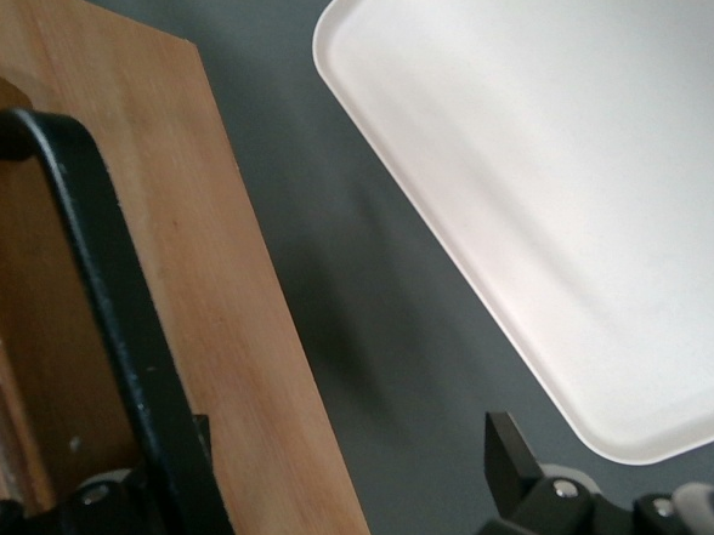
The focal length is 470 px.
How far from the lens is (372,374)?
0.382 m

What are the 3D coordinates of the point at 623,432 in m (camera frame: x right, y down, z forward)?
(0.175, 0.109, 0.301)

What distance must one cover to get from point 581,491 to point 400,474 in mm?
319

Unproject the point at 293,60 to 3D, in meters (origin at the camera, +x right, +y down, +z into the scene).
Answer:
(-0.050, -0.164, 0.367)

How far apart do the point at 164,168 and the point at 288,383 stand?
0.094m

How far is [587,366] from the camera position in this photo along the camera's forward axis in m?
0.304

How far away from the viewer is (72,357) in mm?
122

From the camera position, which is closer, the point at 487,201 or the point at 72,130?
the point at 72,130

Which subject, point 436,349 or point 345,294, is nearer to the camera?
point 436,349

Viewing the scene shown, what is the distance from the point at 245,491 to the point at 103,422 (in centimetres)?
5.4

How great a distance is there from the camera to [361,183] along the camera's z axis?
1.175 feet

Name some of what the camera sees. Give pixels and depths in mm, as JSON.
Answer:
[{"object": "handle", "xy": [112, 320], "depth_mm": 99}]

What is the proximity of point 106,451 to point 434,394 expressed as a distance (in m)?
0.273

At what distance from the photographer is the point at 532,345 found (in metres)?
0.319

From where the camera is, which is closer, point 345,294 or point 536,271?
point 536,271

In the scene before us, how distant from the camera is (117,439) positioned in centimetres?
12.4

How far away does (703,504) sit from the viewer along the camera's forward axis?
88 mm

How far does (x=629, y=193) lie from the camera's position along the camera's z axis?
276 mm
